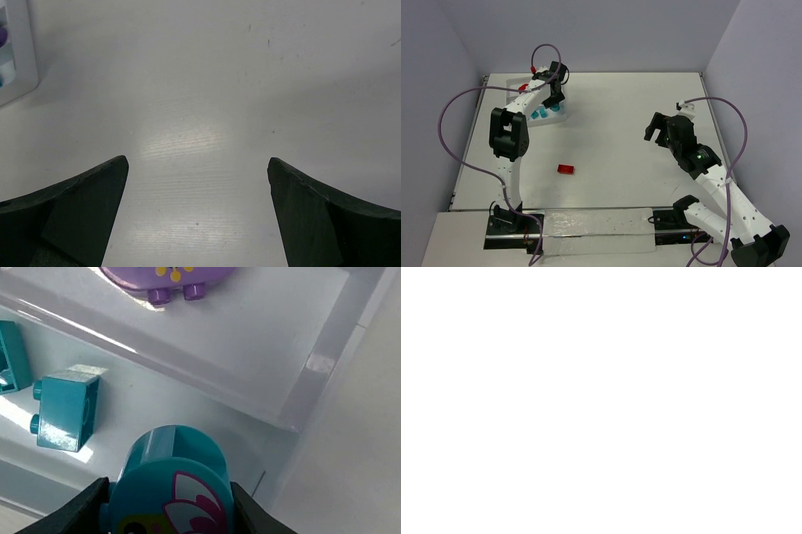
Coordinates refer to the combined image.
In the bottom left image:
The separation between the fingertips and the small teal brick at 68,408 measures 5.9 cm.
Compared with the fingertips, the white ribbed plastic tray at 325,360 sits off to the side by 6.8 cm right.
From the lens, the white ribbed plastic tray at 325,360 is about 17.8 cm away.
